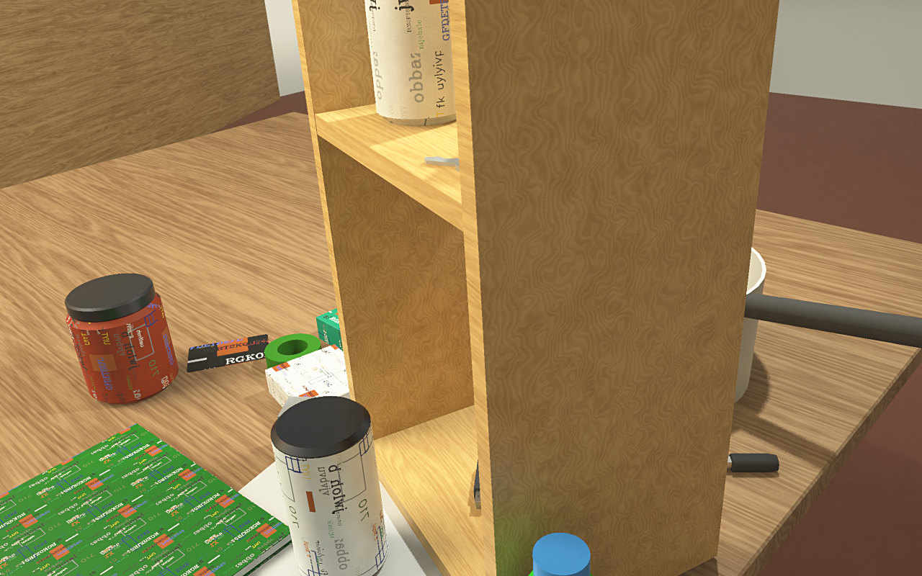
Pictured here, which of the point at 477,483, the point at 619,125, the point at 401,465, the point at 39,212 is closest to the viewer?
the point at 619,125

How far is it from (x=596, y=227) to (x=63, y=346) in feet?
2.392

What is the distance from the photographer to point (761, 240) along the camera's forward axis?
1037mm

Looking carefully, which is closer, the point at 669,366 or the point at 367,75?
the point at 669,366

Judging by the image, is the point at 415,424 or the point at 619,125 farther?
the point at 415,424

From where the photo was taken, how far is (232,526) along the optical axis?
594 millimetres

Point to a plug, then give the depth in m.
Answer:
(753, 463), 0.625 m

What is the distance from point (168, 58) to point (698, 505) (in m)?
4.423

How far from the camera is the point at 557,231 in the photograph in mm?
378

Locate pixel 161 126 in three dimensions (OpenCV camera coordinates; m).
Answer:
(-1.643, -0.887, 4.307)

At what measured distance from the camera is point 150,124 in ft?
13.851

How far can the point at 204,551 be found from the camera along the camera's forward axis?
0.572 meters

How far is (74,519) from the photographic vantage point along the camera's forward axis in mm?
612

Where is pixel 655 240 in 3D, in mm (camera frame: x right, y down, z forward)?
(102, -25, 411)

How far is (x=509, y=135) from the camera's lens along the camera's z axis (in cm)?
34.5

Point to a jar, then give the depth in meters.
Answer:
[121, 338], 0.743 meters

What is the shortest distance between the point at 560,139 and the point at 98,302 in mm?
551

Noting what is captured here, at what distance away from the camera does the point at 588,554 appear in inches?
16.11

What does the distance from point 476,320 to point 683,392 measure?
0.158 metres
